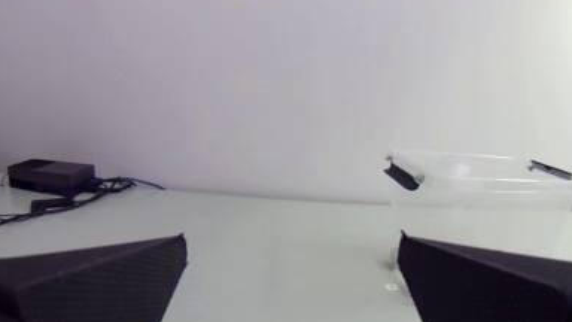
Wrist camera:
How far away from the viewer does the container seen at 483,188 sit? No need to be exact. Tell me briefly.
Approximately 33 centimeters.
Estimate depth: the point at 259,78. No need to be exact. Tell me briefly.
It's about 75 centimeters away.
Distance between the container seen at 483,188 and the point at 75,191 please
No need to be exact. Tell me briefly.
It comes to 81 centimeters.
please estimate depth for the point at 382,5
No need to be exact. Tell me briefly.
It's roughly 70 centimeters from the lens.
